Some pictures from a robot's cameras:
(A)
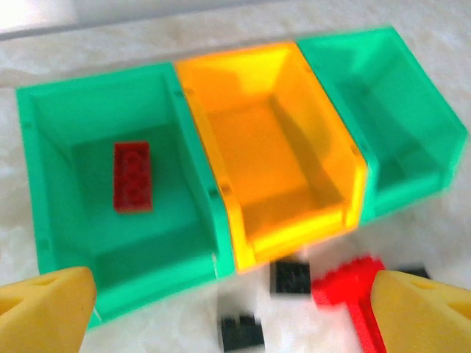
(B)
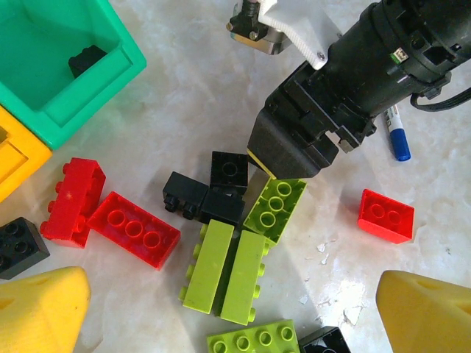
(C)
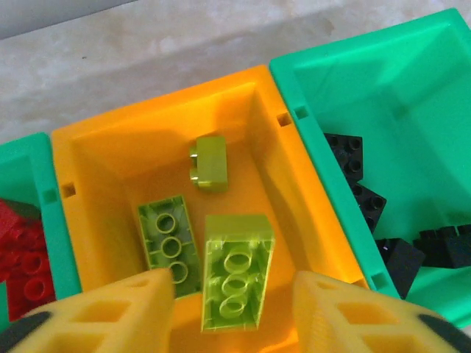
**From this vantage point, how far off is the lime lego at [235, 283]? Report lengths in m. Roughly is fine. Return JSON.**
{"result_m": 0.13}

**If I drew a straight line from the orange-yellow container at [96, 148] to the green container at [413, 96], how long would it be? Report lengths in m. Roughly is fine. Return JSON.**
{"result_m": 0.22}

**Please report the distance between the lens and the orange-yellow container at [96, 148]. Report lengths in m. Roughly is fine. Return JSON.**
{"result_m": 0.16}

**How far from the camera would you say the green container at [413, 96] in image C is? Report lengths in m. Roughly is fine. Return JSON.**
{"result_m": 0.21}

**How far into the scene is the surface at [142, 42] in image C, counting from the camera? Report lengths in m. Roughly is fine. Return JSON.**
{"result_m": 0.25}

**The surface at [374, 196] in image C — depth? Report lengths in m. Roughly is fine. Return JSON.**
{"result_m": 0.20}

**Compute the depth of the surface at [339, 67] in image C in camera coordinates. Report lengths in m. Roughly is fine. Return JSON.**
{"result_m": 0.17}

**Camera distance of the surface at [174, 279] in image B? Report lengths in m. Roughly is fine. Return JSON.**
{"result_m": 0.23}

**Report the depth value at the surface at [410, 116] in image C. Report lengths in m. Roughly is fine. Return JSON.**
{"result_m": 0.22}

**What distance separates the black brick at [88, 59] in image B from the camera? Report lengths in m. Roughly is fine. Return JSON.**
{"result_m": 0.26}

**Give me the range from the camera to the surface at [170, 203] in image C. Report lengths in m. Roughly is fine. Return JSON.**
{"result_m": 0.19}

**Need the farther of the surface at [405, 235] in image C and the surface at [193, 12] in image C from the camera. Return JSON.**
{"result": "surface at [193, 12] in image C"}

